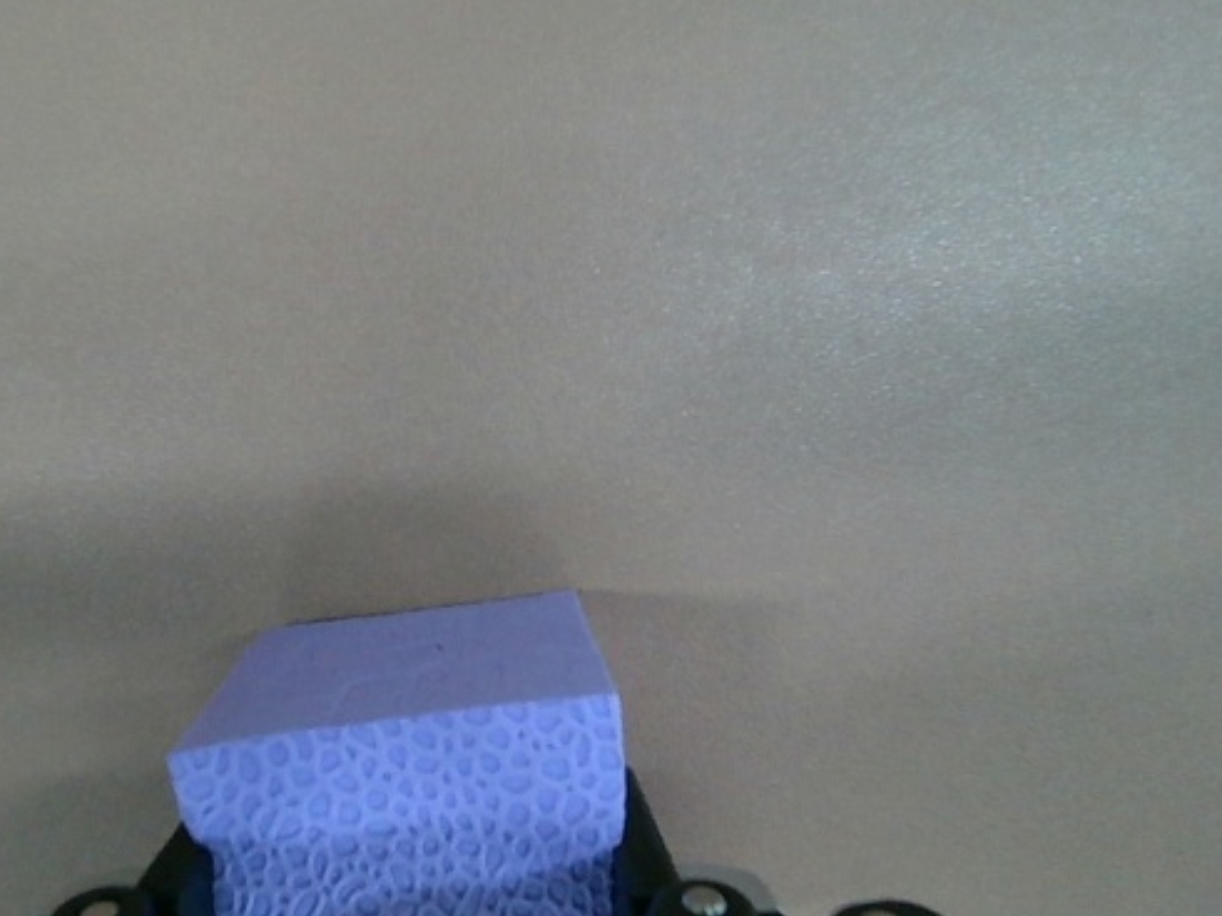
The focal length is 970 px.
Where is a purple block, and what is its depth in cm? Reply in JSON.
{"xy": [401, 785], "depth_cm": 12.3}
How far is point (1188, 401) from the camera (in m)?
0.175
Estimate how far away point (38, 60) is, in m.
0.186
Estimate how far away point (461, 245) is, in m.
0.183
